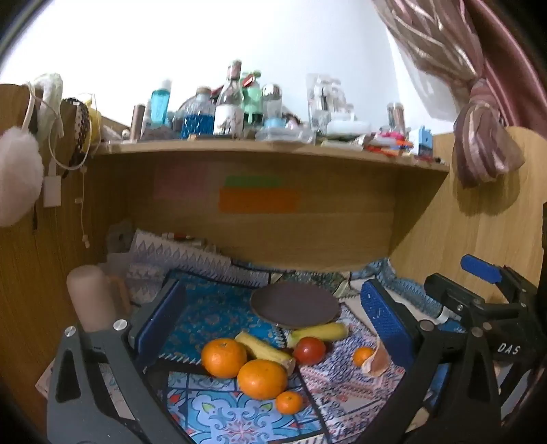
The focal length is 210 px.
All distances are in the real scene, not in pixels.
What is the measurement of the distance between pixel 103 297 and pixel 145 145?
268 millimetres

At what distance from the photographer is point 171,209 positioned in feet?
1.627

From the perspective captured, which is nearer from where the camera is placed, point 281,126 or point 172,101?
point 281,126

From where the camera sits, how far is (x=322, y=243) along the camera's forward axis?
1.870 ft

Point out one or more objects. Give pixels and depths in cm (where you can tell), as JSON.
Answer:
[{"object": "red tomato", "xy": [309, 350], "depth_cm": 26.5}, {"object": "small mandarin", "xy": [289, 402]}, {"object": "curtain", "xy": [479, 137]}, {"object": "pale cylinder", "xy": [90, 301]}, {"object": "dark round plate", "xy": [295, 305], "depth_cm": 44.7}, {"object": "wooden shelf", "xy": [267, 150], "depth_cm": 29.7}]

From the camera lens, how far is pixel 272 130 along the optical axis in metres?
0.282

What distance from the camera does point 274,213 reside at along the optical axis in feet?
1.758

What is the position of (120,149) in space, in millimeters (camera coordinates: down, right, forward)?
(-116, -248, 262)

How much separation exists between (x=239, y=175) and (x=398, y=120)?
46.3 centimetres

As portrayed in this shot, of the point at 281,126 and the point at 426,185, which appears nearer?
the point at 281,126

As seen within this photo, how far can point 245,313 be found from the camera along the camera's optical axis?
1.336 ft

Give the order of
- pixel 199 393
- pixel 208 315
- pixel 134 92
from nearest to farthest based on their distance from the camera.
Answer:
pixel 199 393
pixel 208 315
pixel 134 92

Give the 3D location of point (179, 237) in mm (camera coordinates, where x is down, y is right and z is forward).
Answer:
(40, -235, 490)

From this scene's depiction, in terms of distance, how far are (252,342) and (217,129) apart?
0.344 m

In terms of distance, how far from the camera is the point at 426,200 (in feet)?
1.433

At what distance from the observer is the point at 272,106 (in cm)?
39.0

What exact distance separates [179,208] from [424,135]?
643 millimetres

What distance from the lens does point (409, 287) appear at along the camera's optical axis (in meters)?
0.487
